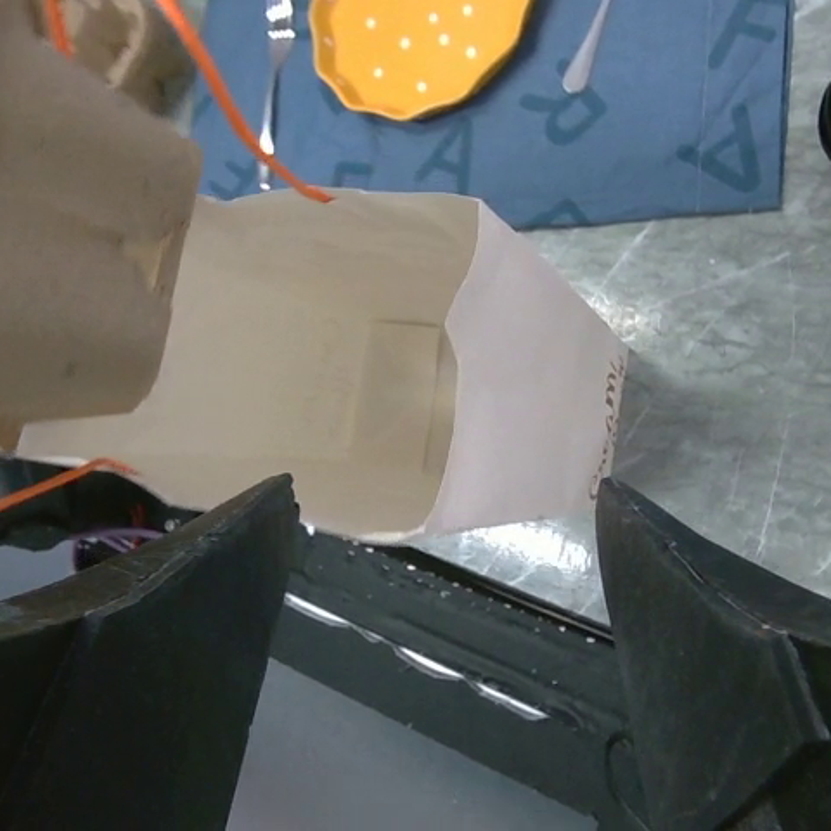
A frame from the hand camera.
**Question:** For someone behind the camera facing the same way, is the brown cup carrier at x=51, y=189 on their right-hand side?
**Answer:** no

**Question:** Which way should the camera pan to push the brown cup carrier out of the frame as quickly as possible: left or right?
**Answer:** right

